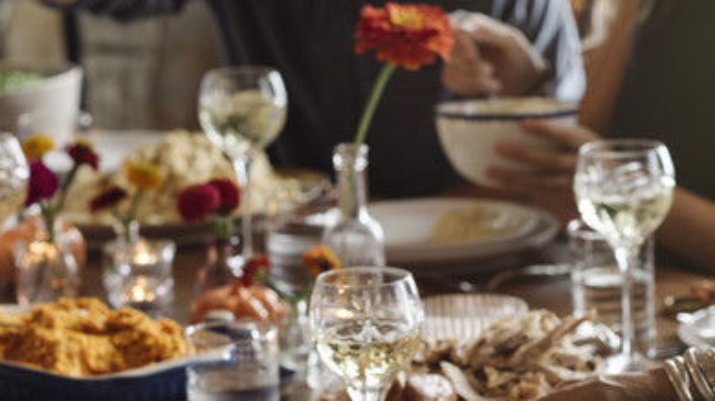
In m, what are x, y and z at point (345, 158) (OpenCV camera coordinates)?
(-0.02, -0.05, 2.01)

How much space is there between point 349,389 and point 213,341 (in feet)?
1.02

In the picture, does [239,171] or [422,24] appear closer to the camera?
[422,24]

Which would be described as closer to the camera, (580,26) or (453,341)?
(453,341)

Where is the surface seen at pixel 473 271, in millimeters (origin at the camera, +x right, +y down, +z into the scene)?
(171, 105, 2280)

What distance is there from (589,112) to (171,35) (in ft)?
10.3

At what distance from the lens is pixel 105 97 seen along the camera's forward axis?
586 cm

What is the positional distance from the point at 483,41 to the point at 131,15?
40.2 inches

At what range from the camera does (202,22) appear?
5.92m

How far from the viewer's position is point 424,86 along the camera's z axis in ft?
10.9

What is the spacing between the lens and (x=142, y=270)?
216cm

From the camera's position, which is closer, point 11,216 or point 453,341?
point 453,341

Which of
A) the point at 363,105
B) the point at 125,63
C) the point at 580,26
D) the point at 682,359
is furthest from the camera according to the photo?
the point at 125,63

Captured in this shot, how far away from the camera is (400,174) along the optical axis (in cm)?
329

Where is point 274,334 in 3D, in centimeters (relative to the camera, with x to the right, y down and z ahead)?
(-9, 14, 167)

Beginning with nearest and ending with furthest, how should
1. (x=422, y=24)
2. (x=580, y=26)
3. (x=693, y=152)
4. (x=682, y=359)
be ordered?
(x=682, y=359), (x=422, y=24), (x=693, y=152), (x=580, y=26)

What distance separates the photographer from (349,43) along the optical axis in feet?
11.3

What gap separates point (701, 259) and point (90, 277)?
0.94 meters

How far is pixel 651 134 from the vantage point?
2873mm

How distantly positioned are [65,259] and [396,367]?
83cm

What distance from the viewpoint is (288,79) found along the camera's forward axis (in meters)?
3.53

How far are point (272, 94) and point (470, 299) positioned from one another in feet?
1.93

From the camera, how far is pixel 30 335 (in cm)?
176
